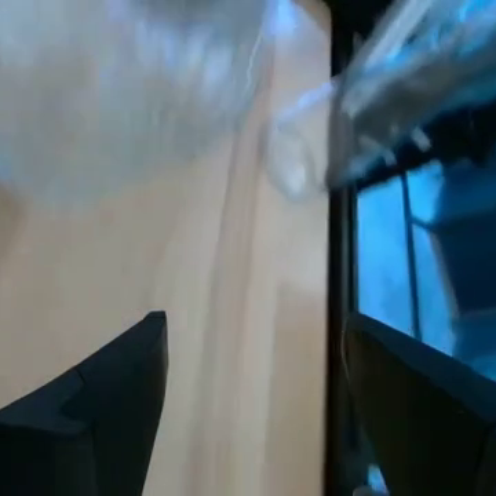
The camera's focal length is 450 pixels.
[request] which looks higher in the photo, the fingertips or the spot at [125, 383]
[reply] The fingertips.
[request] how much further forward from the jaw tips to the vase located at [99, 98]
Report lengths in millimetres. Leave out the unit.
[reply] 129
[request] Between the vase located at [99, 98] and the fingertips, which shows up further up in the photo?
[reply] The vase located at [99, 98].
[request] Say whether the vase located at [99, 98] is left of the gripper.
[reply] Yep.
